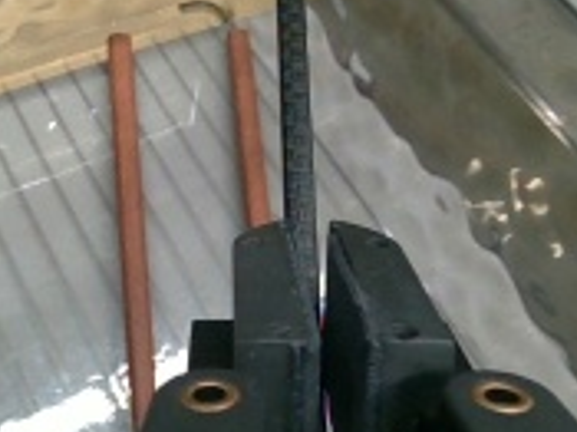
The range from the camera to the spot at [288, 427] is 7.9 centimeters.
The estimated depth of the spot at [394, 199] from the camera is 20.5 centimeters.
Ranking the spot at [361, 301] and the spot at [295, 179] by depth, the farther comes out as the spot at [295, 179].
Taking depth into account, the spot at [288, 427] and the spot at [394, 199] are 13.2 centimeters apart.
Looking at the spot at [54, 100] and the spot at [502, 47], the one further back is the spot at [54, 100].
From where the picture was taken, the spot at [103, 239] is about 19.6 centimeters away.
The direct distance between the spot at [103, 239] and the spot at [54, 100] works out to 5.0 centimeters.
The distance from the spot at [295, 179] to the spot at [361, 301] is 3.8 centimeters.
